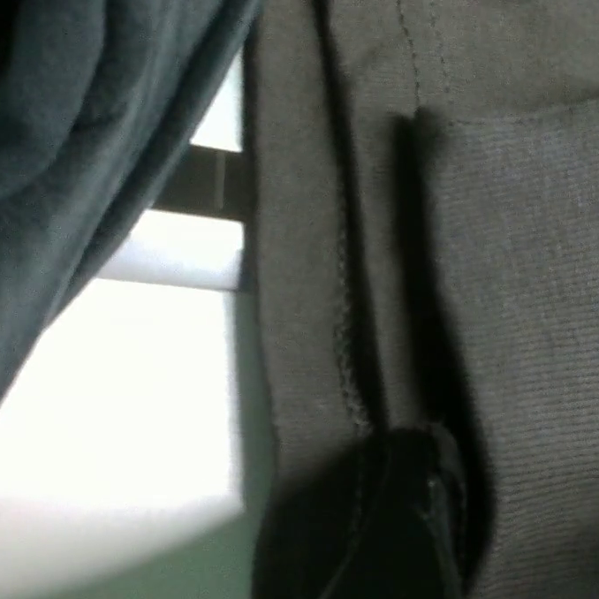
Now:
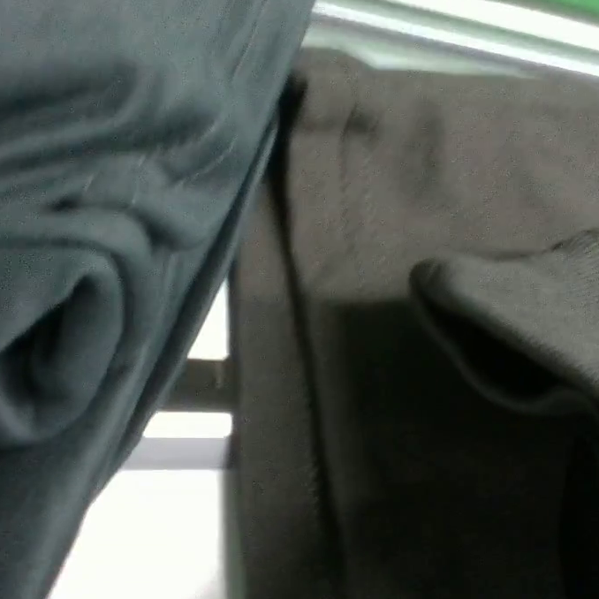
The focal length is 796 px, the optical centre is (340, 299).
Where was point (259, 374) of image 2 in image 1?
[284, 174]
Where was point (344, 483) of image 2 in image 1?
[385, 315]
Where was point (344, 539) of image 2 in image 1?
[384, 383]
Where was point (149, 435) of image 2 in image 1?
[139, 235]
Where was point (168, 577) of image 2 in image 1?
[160, 415]
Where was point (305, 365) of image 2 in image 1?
[341, 168]
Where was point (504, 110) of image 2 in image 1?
out of view
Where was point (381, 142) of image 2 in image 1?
out of view
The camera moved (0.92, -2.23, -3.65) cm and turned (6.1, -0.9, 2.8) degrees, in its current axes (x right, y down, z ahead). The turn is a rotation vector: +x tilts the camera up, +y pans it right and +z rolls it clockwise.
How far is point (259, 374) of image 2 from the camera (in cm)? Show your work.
Same point in image 1: (284, 174)
Lens distortion: small
With the camera's turn undone = (284, 174) rotated by (-6.1, 0.9, -2.8) degrees = (293, 262)
Disparity in y = 262 - 374 = -112 px
Pixels from centre = 262 - 299 = -37 px
Depth = (focal length * move down - pixels from centre * move ahead) / disparity = (796 * (-2.23) - (-37) * (-3.65)) / (-112) = (-1775.08 - 135.05) / (-112) = -1910.13 / (-112) = 17.1 cm
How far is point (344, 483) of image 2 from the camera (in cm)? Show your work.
Same point in image 1: (385, 315)
Lens distortion: small
With the camera's turn undone = (385, 315) rotated by (-6.1, 0.9, -2.8) degrees = (401, 398)
Disparity in y = 398 - 483 = -85 px
Pixels from centre = 398 - 299 = 99 px
Depth = (focal length * move down - pixels from centre * move ahead) / disparity = (796 * (-2.23) - 99 * (-3.65)) / (-85) = (-1775.08 - (-361.35)) / (-85) = -1413.73 / (-85) = 16.6 cm
